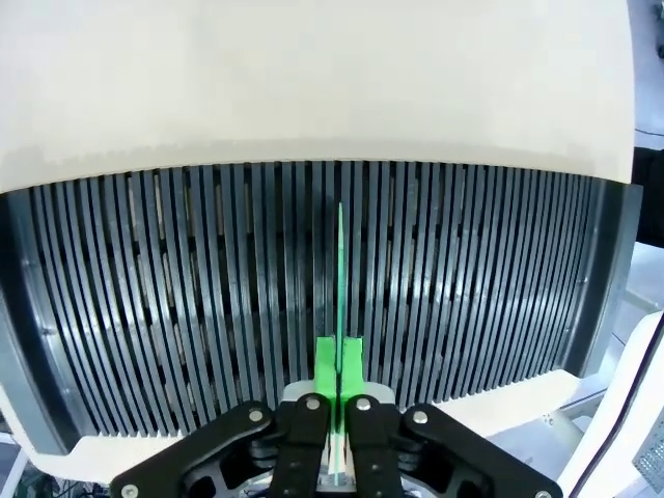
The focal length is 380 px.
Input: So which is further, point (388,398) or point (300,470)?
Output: point (388,398)
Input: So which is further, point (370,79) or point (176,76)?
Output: point (370,79)
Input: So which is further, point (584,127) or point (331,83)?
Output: point (584,127)
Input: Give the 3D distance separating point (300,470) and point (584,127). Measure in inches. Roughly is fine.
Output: 13 inches
